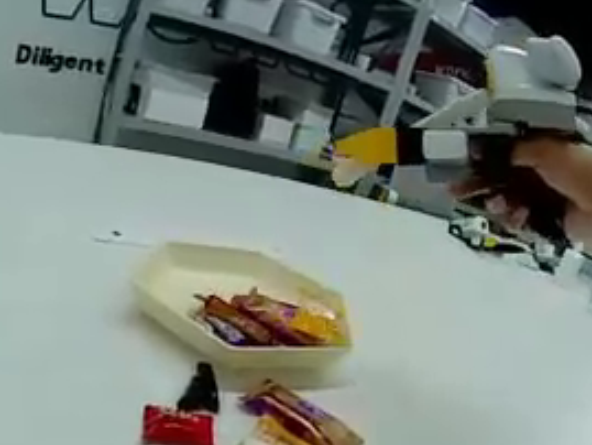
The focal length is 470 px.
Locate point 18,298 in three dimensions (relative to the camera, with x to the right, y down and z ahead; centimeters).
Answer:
(-23.5, 5.7, 34.3)

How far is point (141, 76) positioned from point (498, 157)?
2266 mm

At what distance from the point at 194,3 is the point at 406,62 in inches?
48.07

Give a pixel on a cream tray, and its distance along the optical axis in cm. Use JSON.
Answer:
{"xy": [177, 269], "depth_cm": 47.8}

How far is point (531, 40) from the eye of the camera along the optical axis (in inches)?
11.98

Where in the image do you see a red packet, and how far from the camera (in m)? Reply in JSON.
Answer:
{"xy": [177, 426], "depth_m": 0.257}

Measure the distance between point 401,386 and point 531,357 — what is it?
1.040 feet

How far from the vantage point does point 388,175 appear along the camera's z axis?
2.640 m

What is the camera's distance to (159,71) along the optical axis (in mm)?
2207

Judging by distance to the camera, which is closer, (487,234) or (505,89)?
(505,89)

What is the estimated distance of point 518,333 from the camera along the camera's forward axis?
0.689m

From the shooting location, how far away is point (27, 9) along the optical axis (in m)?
2.072

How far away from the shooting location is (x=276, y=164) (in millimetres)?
3018

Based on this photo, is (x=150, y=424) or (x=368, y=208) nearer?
(x=150, y=424)

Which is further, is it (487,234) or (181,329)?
(487,234)

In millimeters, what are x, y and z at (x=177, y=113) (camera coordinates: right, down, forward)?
(-583, -560, 2253)

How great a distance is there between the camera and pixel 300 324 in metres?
0.395

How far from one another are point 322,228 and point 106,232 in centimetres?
46.2

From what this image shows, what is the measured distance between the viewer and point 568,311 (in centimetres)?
100.6
